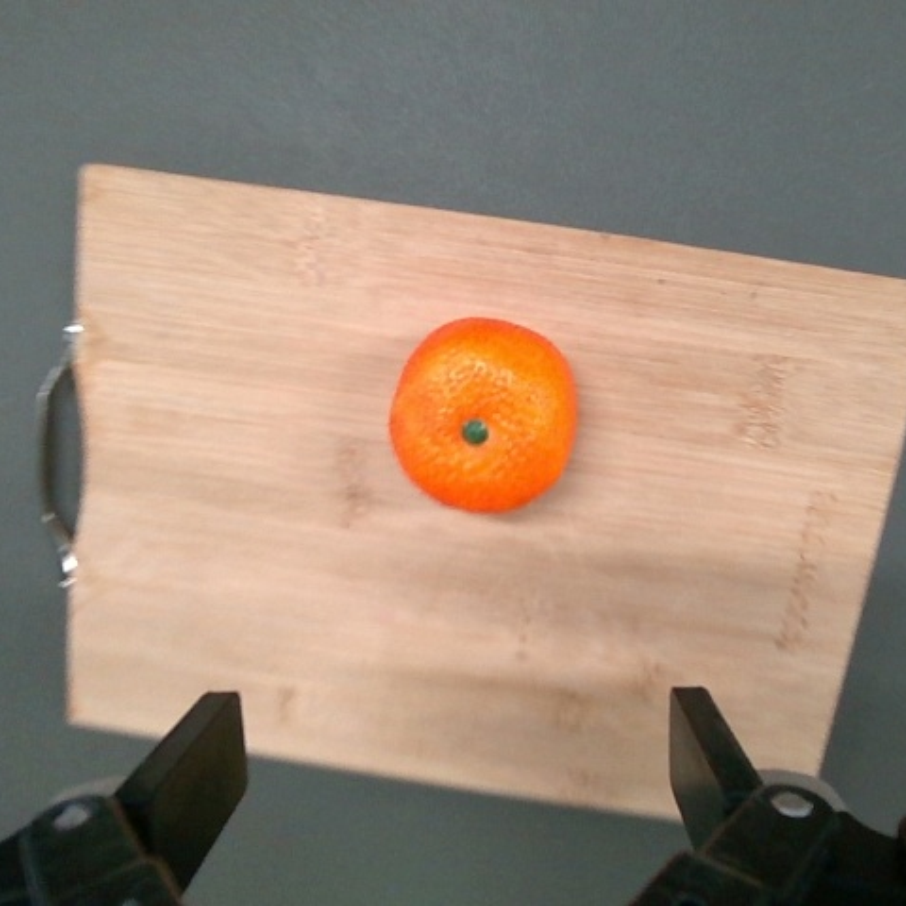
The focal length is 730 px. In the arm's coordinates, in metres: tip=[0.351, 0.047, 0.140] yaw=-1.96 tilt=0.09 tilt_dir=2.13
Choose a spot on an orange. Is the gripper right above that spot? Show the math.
Orange: pixel (486, 391)
Spot straight below the gripper: (498, 559)
Gap right in the picture ≈ 0.000 m
Gap up in the picture ≈ 0.073 m
Picture right, in the arm's axes = (cos(yaw), sin(yaw)) = (cos(-1.96), sin(-1.96)) = (-0.379, -0.925)
Picture up, in the arm's axes = (-sin(yaw), cos(yaw)) = (0.925, -0.379)
Move = gap right × picture right + gap up × picture up = 0.000 × (-0.379, -0.925) + 0.073 × (0.925, -0.379) = (0.068, -0.028) m
Goal = tip + move = (0.351, 0.047) + (0.068, -0.028) = (0.419, 0.019) m
Distance to move = √(0.068² + (-0.028)²) = 0.074 m
Lined up (within 0.02 m)? 0.074 ≥ 0.02, so no
